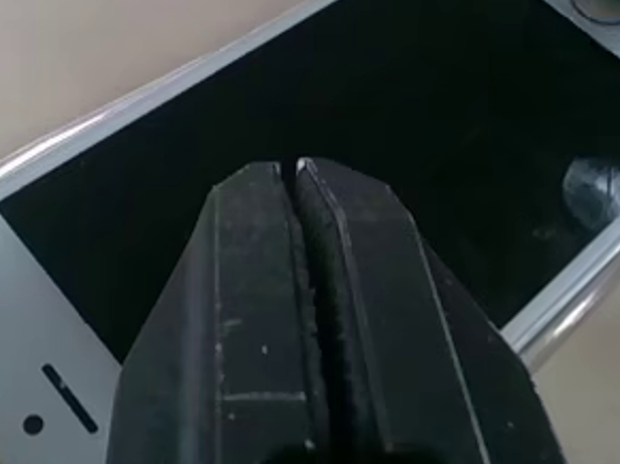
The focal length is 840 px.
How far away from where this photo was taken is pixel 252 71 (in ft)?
0.435

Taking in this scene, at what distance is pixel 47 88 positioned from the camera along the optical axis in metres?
0.123

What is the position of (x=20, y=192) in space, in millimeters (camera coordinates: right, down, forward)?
(-40, -5, 113)

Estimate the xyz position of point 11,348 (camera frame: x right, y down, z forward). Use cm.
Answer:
(-3.6, 1.4, 10.1)

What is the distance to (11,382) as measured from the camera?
99 millimetres

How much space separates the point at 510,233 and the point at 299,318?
66 millimetres

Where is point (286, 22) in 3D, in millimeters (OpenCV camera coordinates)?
(-4, -36, 140)

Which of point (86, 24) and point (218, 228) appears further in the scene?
point (86, 24)

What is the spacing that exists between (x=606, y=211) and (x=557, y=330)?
2.3 centimetres

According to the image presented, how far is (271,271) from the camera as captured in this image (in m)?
0.071

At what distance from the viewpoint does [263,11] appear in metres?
0.140

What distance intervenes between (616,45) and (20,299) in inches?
3.99

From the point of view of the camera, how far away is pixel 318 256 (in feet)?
0.248

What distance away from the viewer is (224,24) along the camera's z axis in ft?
0.450

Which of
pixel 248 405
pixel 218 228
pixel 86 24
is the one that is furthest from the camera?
pixel 86 24

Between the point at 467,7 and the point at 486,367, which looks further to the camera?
the point at 467,7

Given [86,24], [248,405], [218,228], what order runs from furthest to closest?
1. [86,24]
2. [218,228]
3. [248,405]

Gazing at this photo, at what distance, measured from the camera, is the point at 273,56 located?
0.135 m

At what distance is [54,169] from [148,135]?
0.015 metres

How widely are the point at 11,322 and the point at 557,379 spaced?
7.1cm

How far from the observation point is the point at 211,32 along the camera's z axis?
0.135 metres

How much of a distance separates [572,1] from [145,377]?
0.362ft

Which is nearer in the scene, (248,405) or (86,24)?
(248,405)
